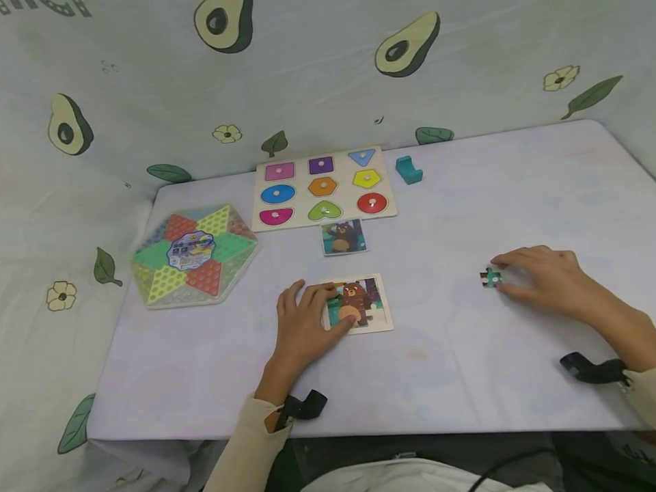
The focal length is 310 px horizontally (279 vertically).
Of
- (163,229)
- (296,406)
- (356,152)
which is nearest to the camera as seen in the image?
(296,406)

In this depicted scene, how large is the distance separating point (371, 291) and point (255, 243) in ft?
0.819

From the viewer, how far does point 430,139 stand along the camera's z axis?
2.343 feet

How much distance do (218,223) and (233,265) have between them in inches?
5.00

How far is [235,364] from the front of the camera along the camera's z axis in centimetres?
50.0

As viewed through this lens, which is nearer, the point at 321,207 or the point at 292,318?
the point at 292,318

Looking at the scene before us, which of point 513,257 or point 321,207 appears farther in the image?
point 321,207

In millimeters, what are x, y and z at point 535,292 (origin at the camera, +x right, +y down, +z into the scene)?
(281, 70, 451)

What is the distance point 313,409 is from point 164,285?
1.210ft

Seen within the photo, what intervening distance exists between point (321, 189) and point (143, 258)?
412 millimetres

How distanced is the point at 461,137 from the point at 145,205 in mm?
749

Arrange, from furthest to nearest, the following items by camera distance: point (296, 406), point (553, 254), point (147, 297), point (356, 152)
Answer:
point (356, 152)
point (147, 297)
point (553, 254)
point (296, 406)

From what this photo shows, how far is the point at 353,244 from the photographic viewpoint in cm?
59.6

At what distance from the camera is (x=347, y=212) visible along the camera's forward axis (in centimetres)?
63.7

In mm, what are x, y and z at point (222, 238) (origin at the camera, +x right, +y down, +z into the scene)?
(-219, -17, 631)

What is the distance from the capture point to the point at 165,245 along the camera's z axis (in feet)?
2.082

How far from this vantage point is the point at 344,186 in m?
0.676

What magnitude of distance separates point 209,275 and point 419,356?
0.393 meters

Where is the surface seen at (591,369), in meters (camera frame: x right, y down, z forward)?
(0.321, 0.169, 0.414)

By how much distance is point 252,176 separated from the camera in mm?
739

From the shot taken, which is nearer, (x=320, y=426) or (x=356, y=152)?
(x=320, y=426)

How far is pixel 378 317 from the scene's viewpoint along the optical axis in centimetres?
51.3

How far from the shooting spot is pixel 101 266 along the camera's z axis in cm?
55.5
